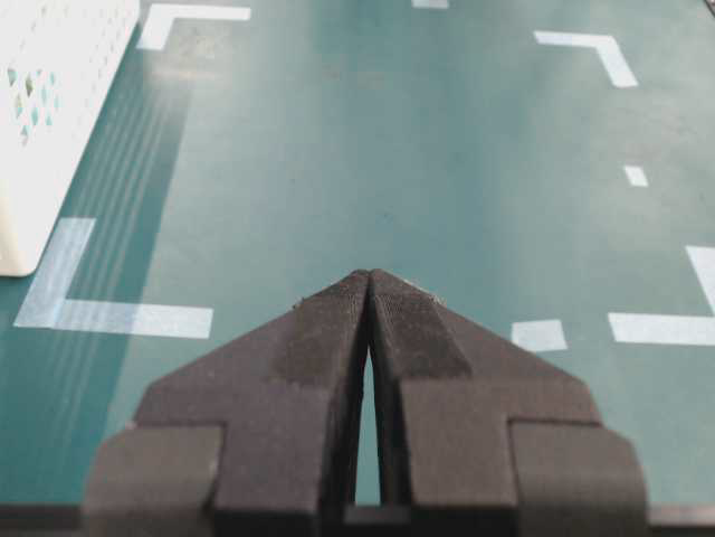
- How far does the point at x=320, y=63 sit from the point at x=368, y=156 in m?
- 0.103 metres
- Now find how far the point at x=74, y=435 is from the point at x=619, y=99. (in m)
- 0.403 metres
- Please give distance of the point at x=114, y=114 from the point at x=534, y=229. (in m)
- 0.255 metres
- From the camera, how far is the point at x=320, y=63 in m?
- 0.486 metres
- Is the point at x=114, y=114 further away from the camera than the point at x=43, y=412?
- yes
